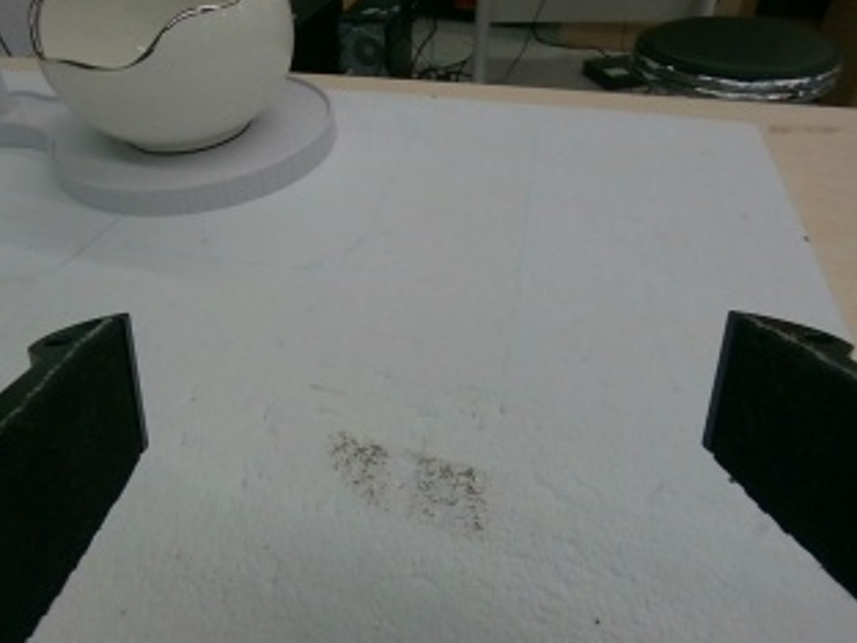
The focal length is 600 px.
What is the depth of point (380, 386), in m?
0.213
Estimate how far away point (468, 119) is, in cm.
37.5
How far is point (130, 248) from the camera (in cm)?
28.5
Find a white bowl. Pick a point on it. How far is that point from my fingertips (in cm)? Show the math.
Where the fingertips would meet: pixel (406, 347), depth ≈ 11.2 cm
White bowl: pixel (163, 56), depth ≈ 26.9 cm
Forward = object depth − fingertip depth = 26.9 − 11.2 = 15.7 cm
Right of the fingertips ≈ -9.7 cm
Down from the fingertips ≈ -12.2 cm
Distance = √(forward² + right² + down²) = √(15.7² + (-9.7)² + (-12.2)²) = 22.1 cm
